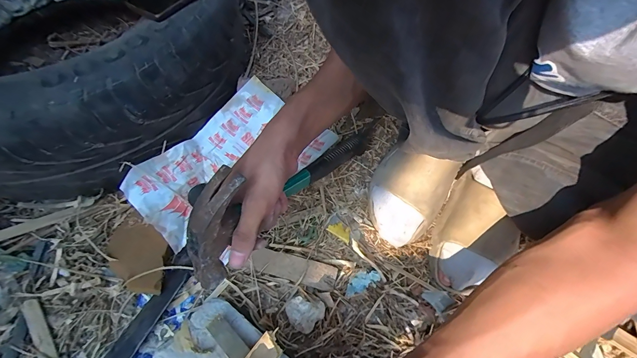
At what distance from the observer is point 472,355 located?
0.730 feet

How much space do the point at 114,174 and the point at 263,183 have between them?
0.324 m

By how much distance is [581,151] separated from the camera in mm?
337

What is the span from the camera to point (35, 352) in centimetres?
38.8

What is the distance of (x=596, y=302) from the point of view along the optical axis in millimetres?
211

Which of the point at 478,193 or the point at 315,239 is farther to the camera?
the point at 315,239

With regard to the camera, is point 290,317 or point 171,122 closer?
point 290,317

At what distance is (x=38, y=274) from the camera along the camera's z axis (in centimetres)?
44.4

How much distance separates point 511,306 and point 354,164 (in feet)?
1.056

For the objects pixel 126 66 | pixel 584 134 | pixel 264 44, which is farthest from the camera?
pixel 264 44

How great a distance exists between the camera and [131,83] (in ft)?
1.260

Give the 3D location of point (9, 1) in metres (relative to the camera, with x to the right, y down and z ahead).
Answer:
(-0.638, -0.366, 0.608)

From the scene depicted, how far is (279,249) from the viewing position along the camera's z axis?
1.428ft

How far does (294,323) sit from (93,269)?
31.2cm

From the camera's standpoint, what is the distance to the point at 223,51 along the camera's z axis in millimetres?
493

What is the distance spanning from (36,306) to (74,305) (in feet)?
0.187

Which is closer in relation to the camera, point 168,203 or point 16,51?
point 168,203

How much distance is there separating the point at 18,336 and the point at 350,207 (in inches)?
19.73

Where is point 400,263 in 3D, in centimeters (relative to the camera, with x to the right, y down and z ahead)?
(12.1, 12.5, 43.5)

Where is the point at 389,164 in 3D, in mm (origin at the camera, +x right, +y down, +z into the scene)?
(112, -23, 460)

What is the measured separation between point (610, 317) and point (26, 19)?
106.4 cm

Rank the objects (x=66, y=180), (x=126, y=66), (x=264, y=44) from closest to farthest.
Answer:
(x=126, y=66), (x=66, y=180), (x=264, y=44)

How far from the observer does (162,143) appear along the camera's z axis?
0.467 metres
